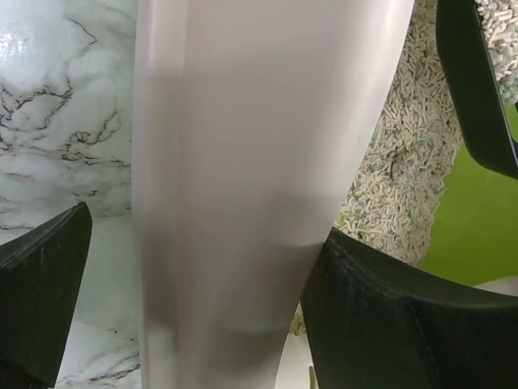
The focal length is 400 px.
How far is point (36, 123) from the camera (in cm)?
18.6
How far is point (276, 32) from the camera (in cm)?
9.7
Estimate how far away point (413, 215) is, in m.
0.304
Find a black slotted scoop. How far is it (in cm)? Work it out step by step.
Location: (490, 141)
Edge pixels: (442, 65), (488, 51)
Size in the image = sqrt((488 - 442)^2 + (65 - 51)^2) = 48 px
Physical size: about 1.7 cm
Distance from the camera = focal length * physical size / size in the image = 400 * 1.7 / 48 = 14.2 cm
